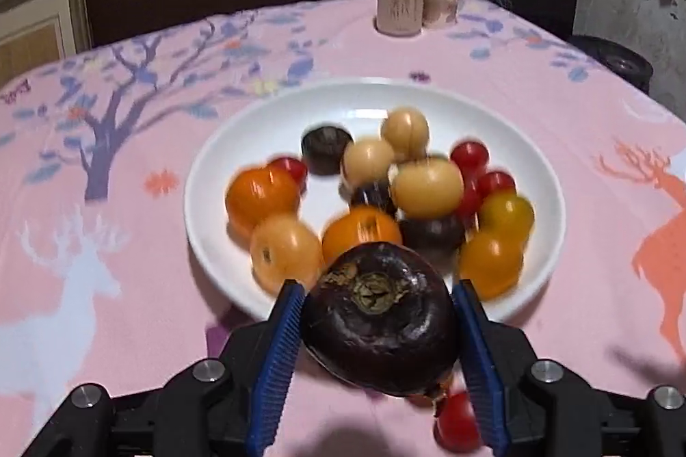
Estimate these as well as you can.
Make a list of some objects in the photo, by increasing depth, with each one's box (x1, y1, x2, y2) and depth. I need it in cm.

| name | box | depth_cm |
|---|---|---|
| red cherry tomato | [434, 391, 482, 454] | 16.8 |
| yellow-orange tomato | [250, 214, 324, 295] | 21.9 |
| yellow-orange tomato | [458, 231, 524, 302] | 22.1 |
| yellow-orange tomato | [321, 206, 402, 265] | 22.8 |
| pale yellow round fruit | [391, 159, 464, 220] | 24.0 |
| yellow-orange tomato | [225, 166, 300, 243] | 24.2 |
| red cherry tomato | [455, 178, 483, 225] | 26.7 |
| red cherry tomato | [476, 170, 516, 199] | 27.8 |
| red cherry tomato | [267, 156, 308, 190] | 28.8 |
| red cherry tomato | [450, 140, 490, 179] | 30.8 |
| white plate | [184, 78, 566, 321] | 33.6 |

